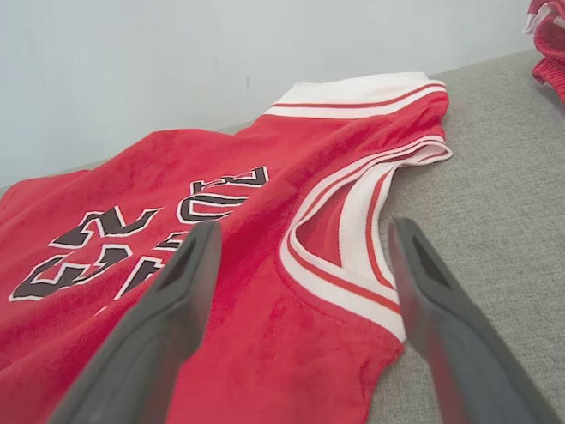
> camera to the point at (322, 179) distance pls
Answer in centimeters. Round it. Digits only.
26
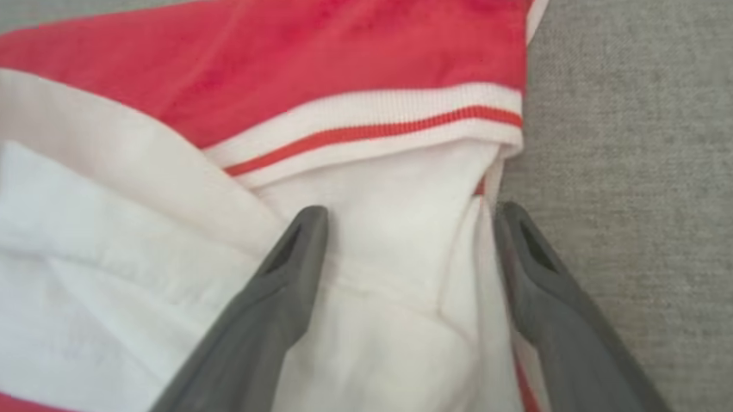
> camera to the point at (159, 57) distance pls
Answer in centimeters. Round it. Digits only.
16
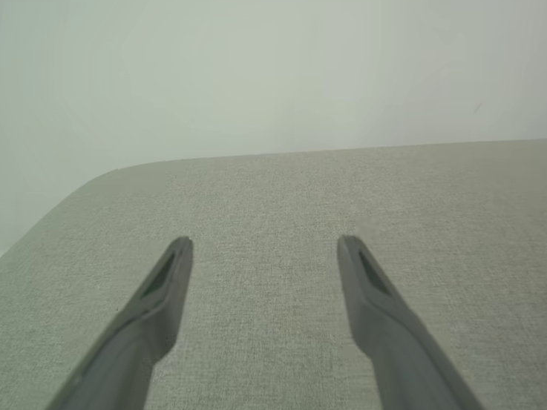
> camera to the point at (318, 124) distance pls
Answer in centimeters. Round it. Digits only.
65
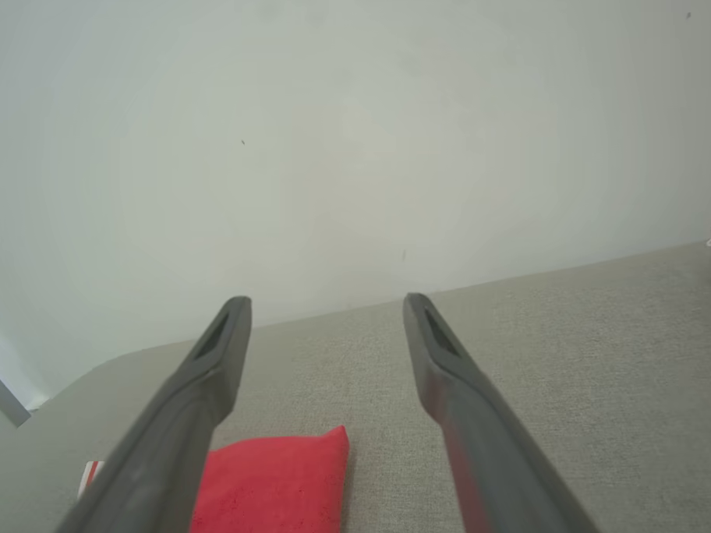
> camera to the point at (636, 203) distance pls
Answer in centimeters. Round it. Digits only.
51
